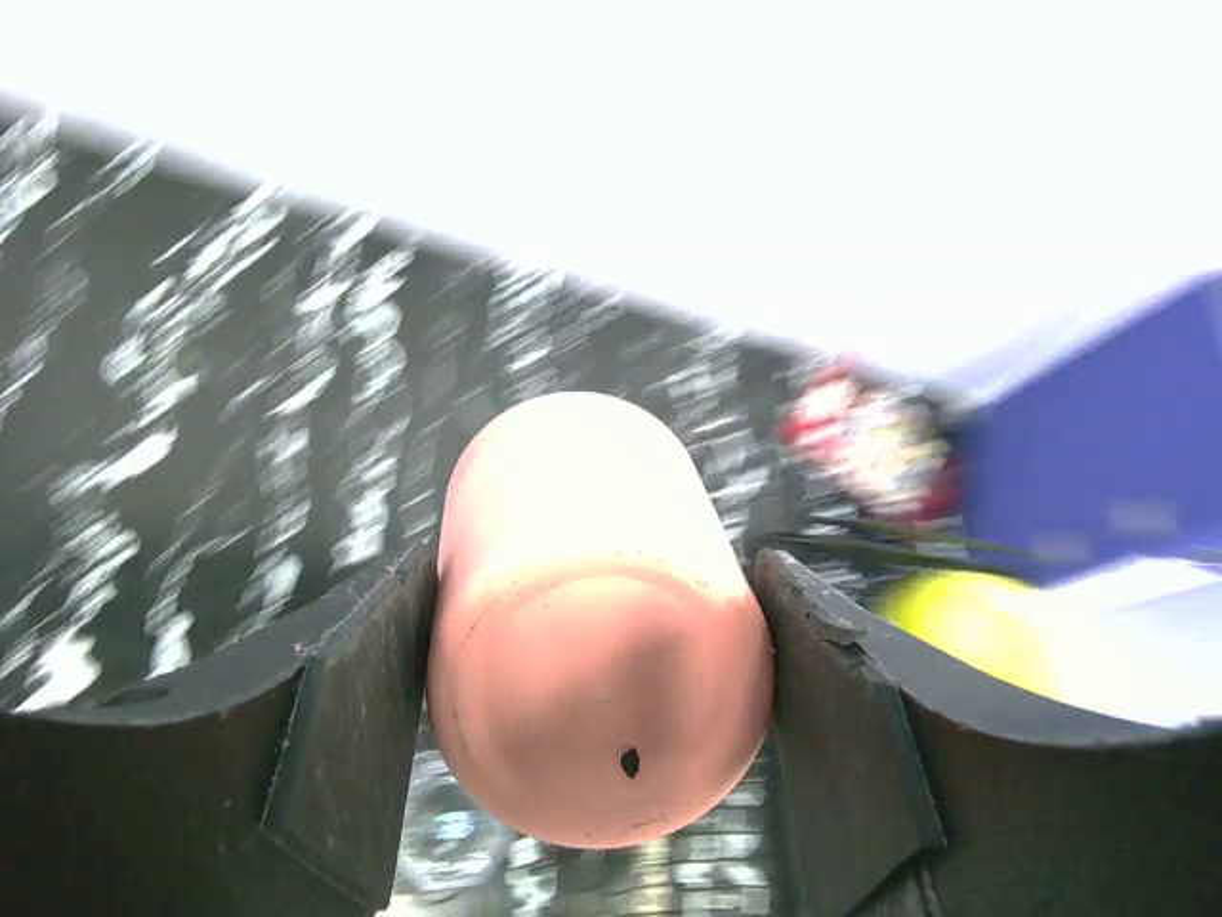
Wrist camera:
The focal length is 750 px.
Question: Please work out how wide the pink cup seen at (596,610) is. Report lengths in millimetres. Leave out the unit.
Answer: 56

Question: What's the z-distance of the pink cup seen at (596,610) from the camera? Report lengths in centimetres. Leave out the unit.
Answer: 12.1

